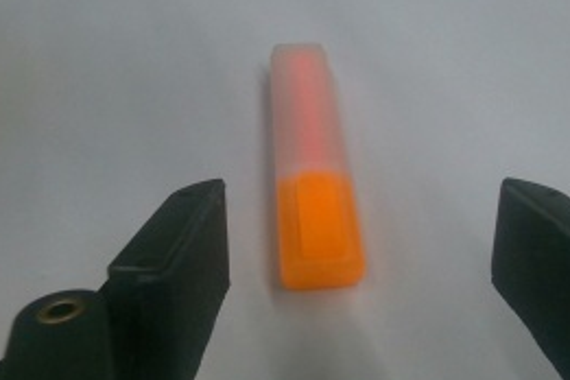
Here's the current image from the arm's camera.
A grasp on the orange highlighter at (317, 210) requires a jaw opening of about 25 mm.
